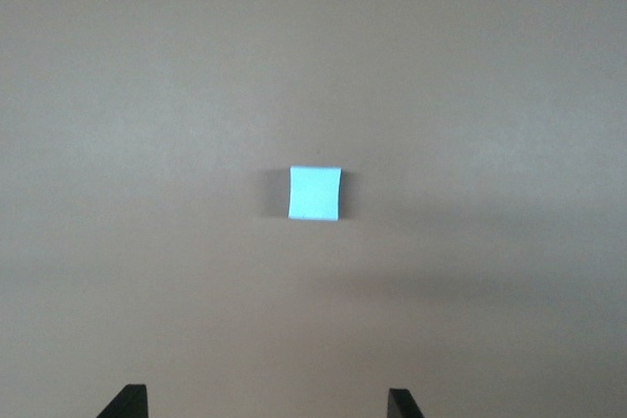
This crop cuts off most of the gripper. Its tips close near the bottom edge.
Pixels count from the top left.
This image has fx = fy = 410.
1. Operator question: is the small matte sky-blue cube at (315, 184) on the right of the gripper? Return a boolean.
True
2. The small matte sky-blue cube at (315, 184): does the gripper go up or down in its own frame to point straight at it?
up
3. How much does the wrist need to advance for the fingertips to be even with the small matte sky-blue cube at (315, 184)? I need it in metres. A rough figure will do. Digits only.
0.33
